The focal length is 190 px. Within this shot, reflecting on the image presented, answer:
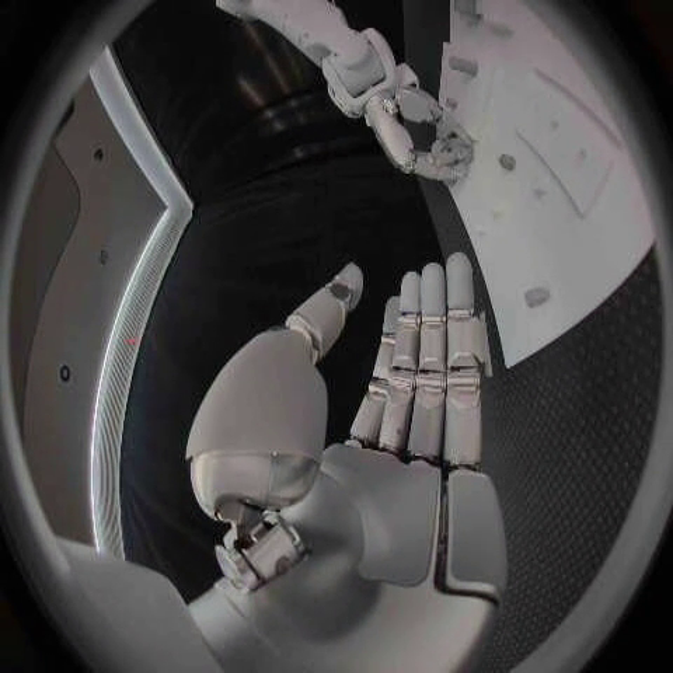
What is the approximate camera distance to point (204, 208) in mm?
1277

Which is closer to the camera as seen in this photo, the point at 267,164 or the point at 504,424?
the point at 504,424

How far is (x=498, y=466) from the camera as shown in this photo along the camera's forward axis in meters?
0.20

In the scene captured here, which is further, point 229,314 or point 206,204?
point 206,204

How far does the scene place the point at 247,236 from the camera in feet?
3.28

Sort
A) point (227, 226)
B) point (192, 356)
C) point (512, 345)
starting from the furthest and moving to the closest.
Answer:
point (227, 226) → point (192, 356) → point (512, 345)

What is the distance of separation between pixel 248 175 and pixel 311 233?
32.33 inches

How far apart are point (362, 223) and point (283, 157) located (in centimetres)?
78.2

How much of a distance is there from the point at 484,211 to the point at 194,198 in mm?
1904

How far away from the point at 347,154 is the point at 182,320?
132.9cm

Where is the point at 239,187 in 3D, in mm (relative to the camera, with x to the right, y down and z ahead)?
(-807, -962, 1224)

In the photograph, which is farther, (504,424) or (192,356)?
(192,356)

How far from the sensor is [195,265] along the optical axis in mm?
1003

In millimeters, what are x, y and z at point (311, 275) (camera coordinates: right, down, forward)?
(-124, -220, 819)

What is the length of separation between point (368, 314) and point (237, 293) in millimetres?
639

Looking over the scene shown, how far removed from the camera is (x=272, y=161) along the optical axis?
1.10m

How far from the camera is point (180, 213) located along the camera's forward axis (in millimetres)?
1107

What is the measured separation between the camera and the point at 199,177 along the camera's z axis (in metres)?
1.04

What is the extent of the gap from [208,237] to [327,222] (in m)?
0.88

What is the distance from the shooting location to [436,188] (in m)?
0.38

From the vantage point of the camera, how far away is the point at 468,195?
239 millimetres

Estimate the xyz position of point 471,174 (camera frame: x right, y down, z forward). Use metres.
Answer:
(0.202, -0.202, 0.215)

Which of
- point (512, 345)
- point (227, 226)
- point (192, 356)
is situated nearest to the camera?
point (512, 345)
